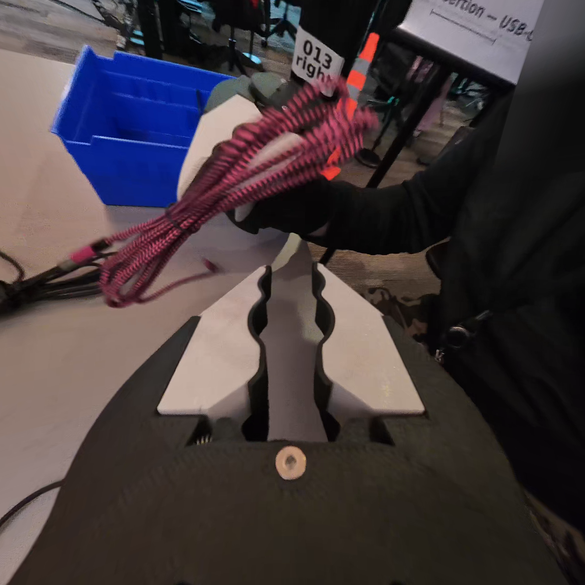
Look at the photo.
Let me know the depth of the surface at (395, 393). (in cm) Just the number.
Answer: 6.6
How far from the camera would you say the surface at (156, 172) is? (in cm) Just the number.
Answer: 30.7
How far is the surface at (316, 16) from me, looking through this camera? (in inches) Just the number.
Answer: 6.3
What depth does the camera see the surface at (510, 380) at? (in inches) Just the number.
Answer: 10.3
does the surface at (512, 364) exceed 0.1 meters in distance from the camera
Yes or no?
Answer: Yes.
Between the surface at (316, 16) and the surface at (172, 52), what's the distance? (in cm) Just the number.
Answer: 274.2
